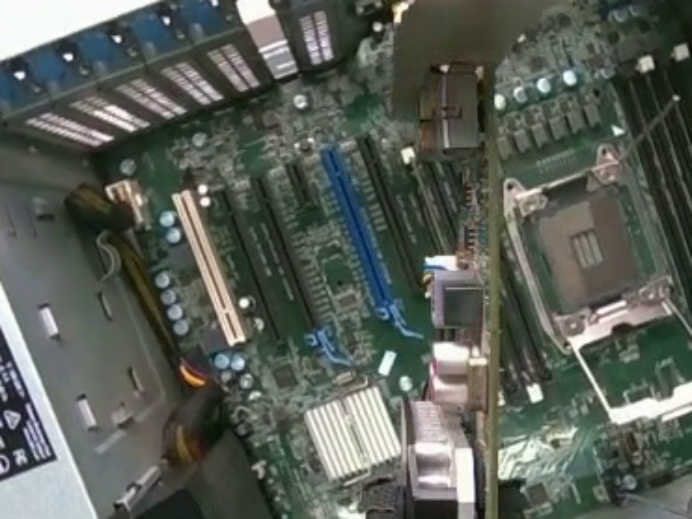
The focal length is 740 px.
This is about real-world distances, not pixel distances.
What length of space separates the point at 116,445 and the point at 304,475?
0.435 feet

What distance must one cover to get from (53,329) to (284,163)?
159 millimetres

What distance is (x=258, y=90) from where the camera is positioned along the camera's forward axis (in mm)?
402

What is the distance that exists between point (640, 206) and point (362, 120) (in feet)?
0.528

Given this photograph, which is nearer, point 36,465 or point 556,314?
point 36,465

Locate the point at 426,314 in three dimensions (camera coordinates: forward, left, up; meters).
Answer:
(0.402, -0.044, -0.030)

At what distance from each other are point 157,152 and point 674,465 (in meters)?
0.338

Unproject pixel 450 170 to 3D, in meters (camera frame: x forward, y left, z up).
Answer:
(0.399, -0.057, 0.048)

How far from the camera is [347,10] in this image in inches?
13.95

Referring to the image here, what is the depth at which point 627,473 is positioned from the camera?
15.86 inches

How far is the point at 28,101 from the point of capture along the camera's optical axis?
301 millimetres

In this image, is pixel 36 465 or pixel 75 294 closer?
pixel 36 465

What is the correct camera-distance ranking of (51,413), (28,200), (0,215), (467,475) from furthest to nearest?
(28,200) > (0,215) > (51,413) > (467,475)

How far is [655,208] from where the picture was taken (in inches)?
15.66

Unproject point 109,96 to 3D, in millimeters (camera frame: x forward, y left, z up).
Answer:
(321, 100, 69)

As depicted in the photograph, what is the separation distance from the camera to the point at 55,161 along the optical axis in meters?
0.357

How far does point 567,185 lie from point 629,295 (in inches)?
2.77

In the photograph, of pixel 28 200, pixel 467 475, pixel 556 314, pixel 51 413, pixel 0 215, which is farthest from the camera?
pixel 556 314

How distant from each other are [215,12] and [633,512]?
347mm

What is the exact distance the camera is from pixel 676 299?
0.398 meters

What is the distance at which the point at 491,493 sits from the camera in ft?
0.409

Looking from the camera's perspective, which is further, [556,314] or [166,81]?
[556,314]

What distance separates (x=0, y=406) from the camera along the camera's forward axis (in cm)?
26.7
